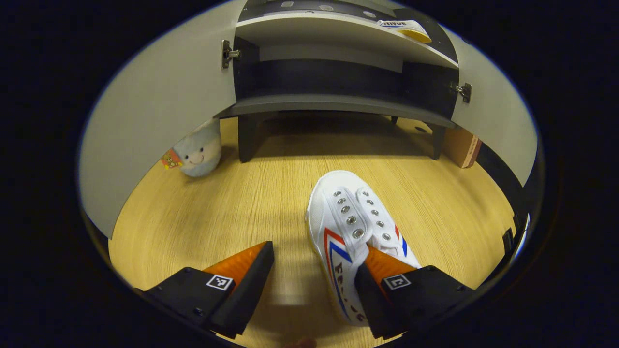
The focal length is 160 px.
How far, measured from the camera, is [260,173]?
262 mm

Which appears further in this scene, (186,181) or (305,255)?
(186,181)

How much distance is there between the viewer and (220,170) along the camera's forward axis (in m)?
0.263

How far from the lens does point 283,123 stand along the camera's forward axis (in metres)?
0.428

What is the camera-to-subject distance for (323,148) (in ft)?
1.071

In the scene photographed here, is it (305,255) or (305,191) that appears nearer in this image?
(305,255)

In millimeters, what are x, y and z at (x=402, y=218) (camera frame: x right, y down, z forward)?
(135, 69, 187)

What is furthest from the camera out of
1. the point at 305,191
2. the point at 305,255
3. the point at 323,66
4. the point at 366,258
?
the point at 323,66

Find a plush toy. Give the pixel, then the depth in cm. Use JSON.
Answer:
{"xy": [198, 152], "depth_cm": 20.8}

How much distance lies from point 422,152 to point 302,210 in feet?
1.182

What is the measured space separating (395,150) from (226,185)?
0.374 m

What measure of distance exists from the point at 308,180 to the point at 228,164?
0.165 m

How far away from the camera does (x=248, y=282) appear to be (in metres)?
0.073

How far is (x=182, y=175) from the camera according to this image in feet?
0.822

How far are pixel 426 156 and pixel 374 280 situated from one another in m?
0.382

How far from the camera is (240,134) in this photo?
0.251 metres

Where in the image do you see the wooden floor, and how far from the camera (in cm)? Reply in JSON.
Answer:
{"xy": [203, 222], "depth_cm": 17.6}

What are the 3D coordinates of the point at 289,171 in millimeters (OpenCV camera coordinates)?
(-34, -9, 266)

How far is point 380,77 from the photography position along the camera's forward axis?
1.121 feet

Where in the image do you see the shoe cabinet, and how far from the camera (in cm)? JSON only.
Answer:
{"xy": [338, 104], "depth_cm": 19.3}
